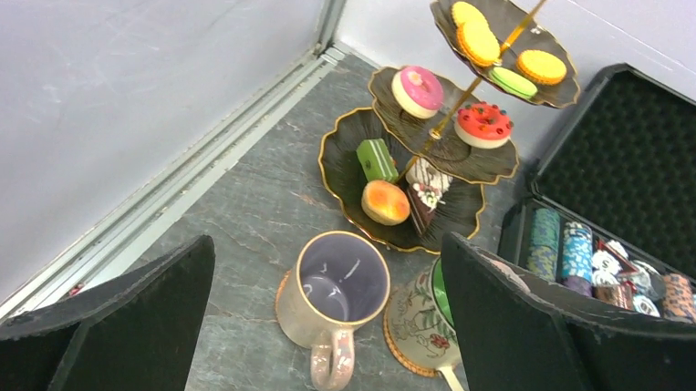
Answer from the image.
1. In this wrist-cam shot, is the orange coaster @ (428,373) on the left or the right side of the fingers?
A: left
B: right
B
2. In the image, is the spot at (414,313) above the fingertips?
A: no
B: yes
A
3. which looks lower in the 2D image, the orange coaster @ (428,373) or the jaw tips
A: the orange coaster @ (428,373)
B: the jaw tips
A
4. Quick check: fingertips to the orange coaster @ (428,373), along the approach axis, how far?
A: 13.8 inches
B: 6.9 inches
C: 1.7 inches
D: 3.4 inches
C
